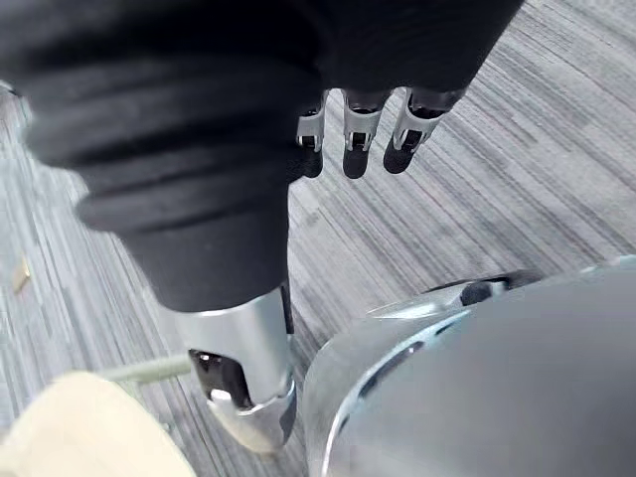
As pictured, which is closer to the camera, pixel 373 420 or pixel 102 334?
pixel 373 420

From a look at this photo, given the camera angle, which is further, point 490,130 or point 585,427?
point 490,130

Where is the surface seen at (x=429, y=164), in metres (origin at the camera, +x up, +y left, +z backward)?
(0.171, -0.242, -0.604)

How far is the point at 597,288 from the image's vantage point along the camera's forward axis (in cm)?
10.8

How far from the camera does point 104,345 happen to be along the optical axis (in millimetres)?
880

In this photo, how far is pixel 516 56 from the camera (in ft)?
1.903

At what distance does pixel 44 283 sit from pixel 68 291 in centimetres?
16.3

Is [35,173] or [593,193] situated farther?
[35,173]

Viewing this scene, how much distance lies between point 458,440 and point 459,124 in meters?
0.645

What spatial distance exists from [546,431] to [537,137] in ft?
2.035

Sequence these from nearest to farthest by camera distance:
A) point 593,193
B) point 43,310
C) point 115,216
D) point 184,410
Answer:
1. point 115,216
2. point 593,193
3. point 184,410
4. point 43,310

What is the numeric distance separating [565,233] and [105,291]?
1152 millimetres

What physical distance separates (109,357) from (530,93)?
119.5 cm

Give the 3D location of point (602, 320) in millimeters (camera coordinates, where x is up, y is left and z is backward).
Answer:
(-24, -97, -98)

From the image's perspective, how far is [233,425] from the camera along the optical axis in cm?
6.9

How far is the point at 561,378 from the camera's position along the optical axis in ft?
0.298

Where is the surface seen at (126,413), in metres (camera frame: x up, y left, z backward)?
(-0.177, 0.196, -0.321)

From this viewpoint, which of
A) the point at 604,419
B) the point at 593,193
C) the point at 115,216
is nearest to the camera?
the point at 115,216

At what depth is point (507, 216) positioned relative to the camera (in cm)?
52.9

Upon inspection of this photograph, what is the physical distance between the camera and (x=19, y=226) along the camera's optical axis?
1.246m

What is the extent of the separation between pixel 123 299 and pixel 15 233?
2.639 feet

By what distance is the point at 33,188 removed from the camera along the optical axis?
1.253 m

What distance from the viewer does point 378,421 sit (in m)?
0.102
